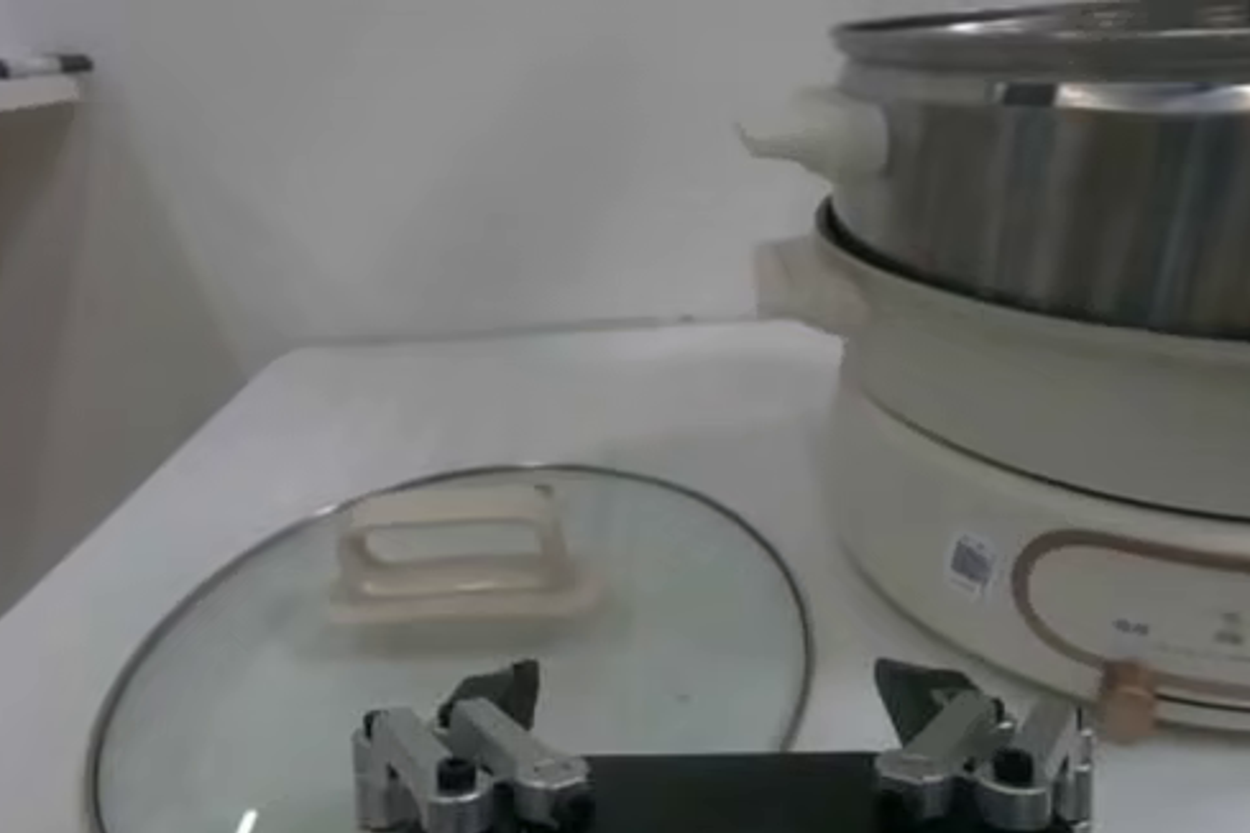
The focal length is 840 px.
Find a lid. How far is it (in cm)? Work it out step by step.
Position in the image: (586, 568)
Endpoints: (88, 771), (777, 559)
Size in the image = √((777 - 88)² + (771 - 559)²) = 721 px
True size ≈ 28.8 cm
Distance = focal length · true size / size in the image = 840 · 28.8 / 721 = 33.6 cm
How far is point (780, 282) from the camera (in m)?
0.345
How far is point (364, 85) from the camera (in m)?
0.590
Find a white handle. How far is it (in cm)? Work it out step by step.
Position in the image: (522, 586)
Endpoints: (337, 556), (564, 552)
Size in the image = √((564 - 337)² + (556 - 552)²) = 227 px
True size ≈ 9.0 cm
Distance = focal length · true size / size in the image = 840 · 9.0 / 227 = 33.3 cm
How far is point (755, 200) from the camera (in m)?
0.632
